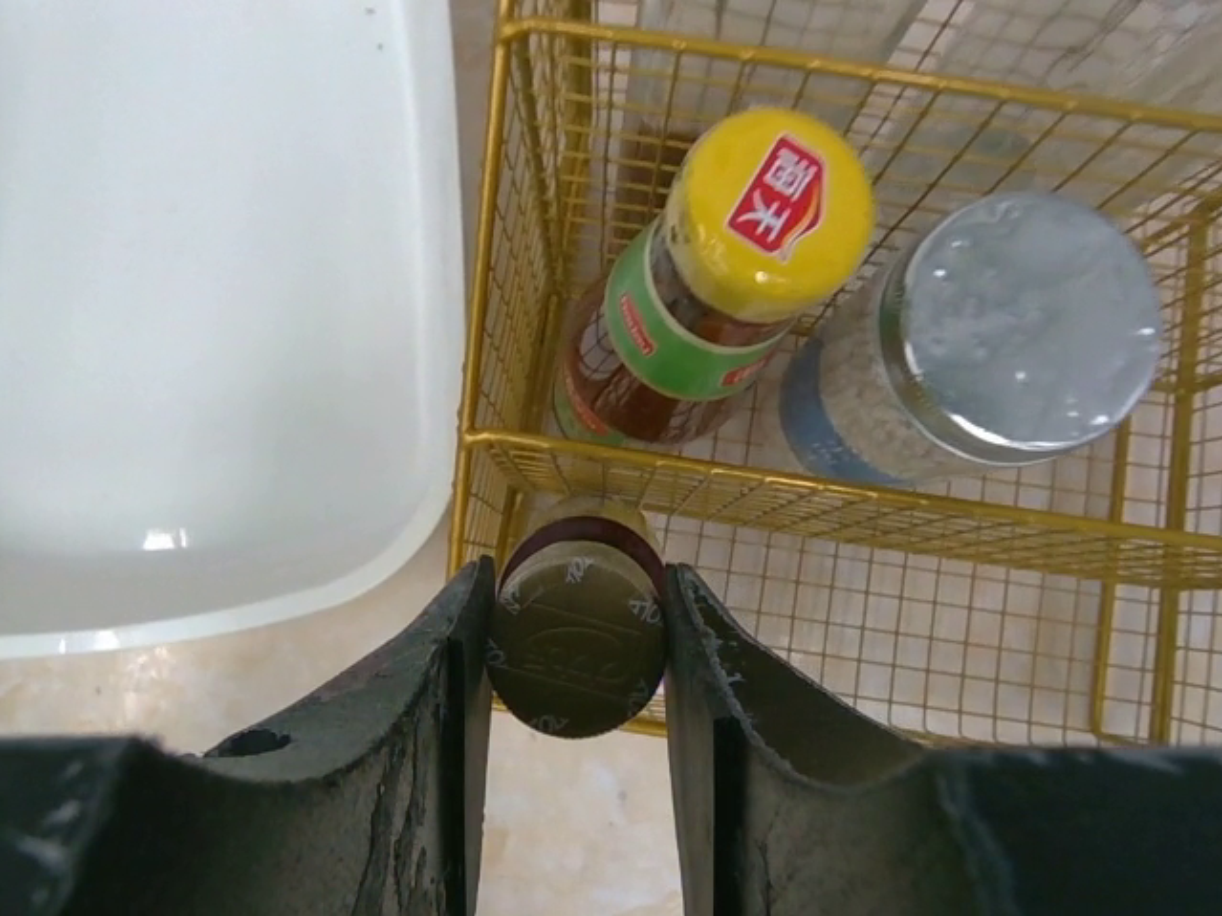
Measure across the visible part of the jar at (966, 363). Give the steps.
Real size: about 5.2 cm
Opposite edges: (885, 270), (1048, 458)
Size in pixels = sqrt((1048 - 885)^2 + (458 - 270)^2) = 249 px
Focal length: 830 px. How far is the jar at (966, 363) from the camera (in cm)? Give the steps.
Depth = focal length * real size / size in pixels = 830 * 5.2 / 249 = 17.3 cm
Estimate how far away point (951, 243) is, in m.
0.175
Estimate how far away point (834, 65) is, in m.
0.159
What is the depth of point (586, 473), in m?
0.229
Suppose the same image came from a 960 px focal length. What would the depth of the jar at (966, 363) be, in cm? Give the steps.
Depth = focal length * real size / size in pixels = 960 * 5.2 / 249 = 20.0 cm
